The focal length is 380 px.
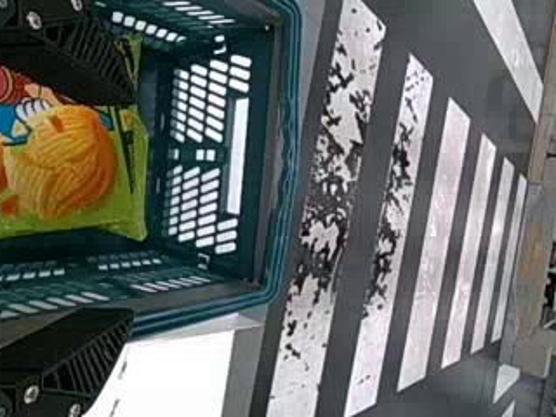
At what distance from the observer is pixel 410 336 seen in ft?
9.340

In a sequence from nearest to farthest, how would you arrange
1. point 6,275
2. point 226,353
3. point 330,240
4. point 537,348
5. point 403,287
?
point 6,275, point 226,353, point 330,240, point 403,287, point 537,348

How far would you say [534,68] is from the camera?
475.0cm

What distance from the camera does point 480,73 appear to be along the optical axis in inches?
128.55

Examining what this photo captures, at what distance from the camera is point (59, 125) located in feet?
0.800

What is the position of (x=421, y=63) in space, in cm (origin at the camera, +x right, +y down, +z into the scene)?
(91.8, -93.2, 241.3)

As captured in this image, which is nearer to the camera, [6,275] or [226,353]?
[6,275]

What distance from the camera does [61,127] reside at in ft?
0.804

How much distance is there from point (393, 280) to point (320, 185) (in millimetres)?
1093

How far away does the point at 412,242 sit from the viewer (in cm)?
265.7

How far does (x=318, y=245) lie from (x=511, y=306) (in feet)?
16.151

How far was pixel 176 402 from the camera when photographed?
40.7 cm

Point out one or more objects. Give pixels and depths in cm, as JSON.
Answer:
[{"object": "snack bag", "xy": [68, 160], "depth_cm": 25.0}]

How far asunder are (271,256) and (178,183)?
13.2 centimetres

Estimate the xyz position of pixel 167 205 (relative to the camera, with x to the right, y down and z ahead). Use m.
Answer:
(-0.102, -0.002, 0.347)

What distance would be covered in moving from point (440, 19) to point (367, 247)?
165.5cm

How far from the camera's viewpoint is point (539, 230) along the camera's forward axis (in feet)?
19.013
